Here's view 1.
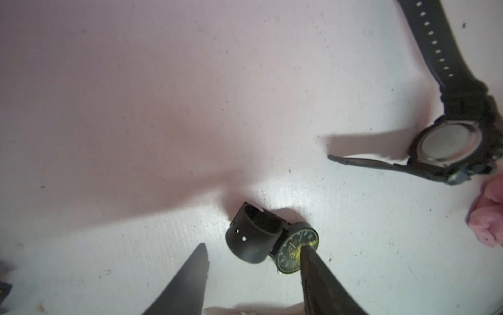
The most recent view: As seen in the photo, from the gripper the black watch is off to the right.
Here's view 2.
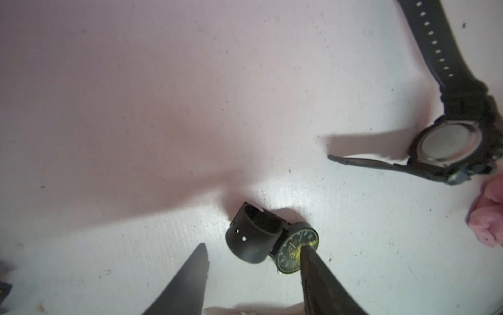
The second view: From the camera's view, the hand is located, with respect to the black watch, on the left.
